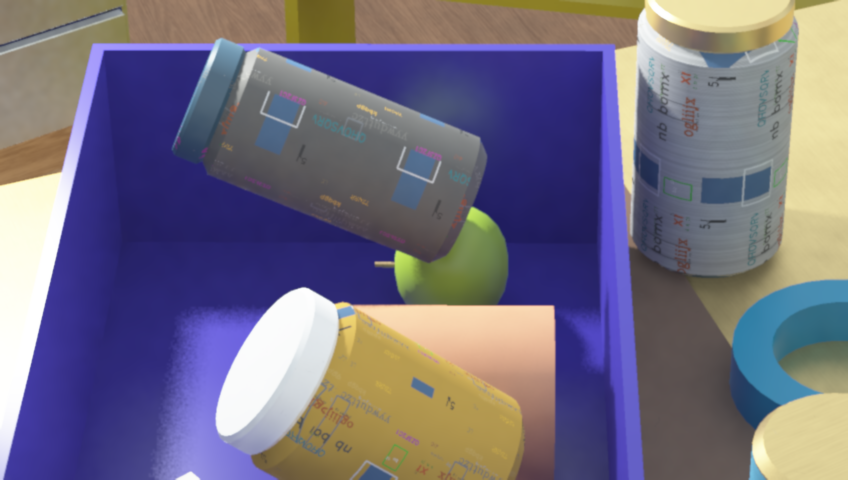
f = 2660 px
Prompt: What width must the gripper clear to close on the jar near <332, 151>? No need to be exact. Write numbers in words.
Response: Six centimetres.

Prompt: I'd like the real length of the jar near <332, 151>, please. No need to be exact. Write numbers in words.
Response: Fourteen centimetres.

